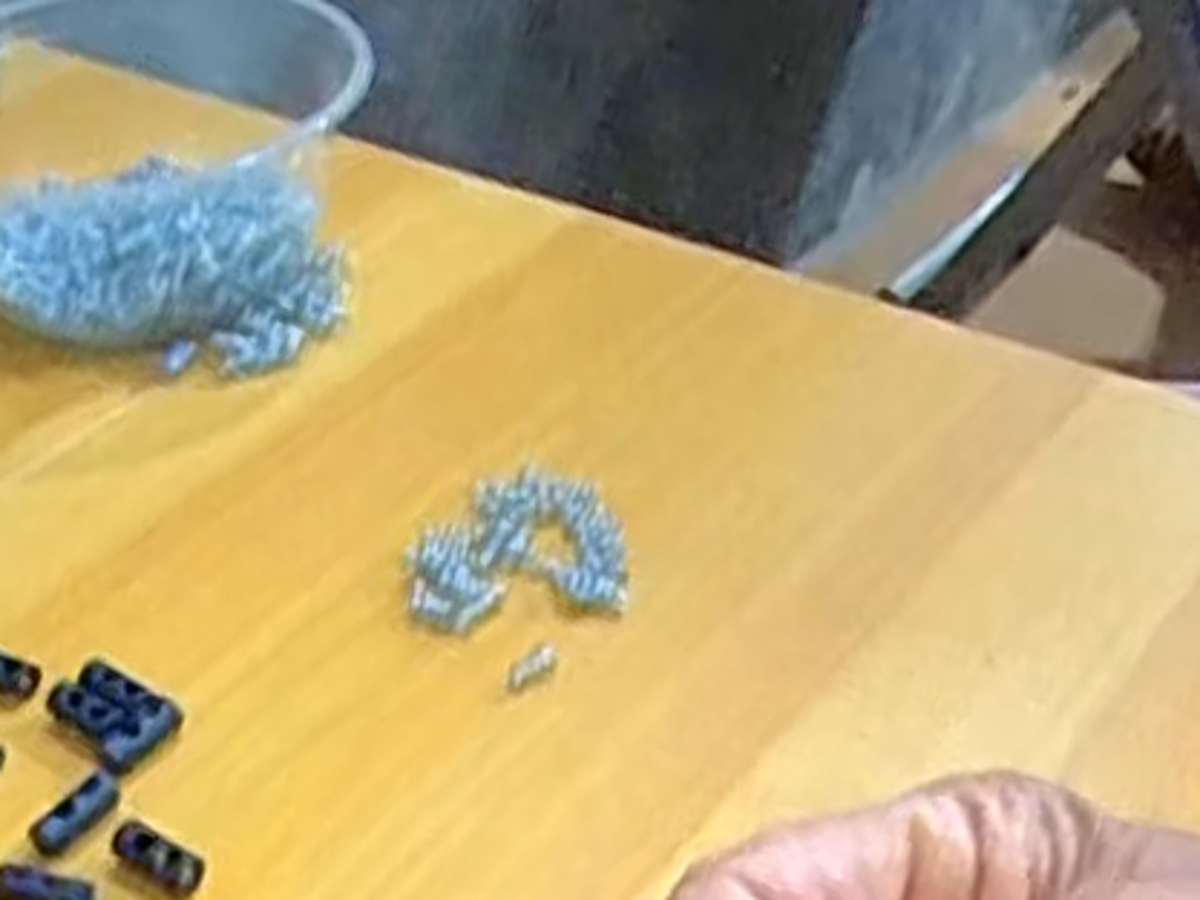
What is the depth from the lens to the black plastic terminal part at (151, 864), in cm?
34.8
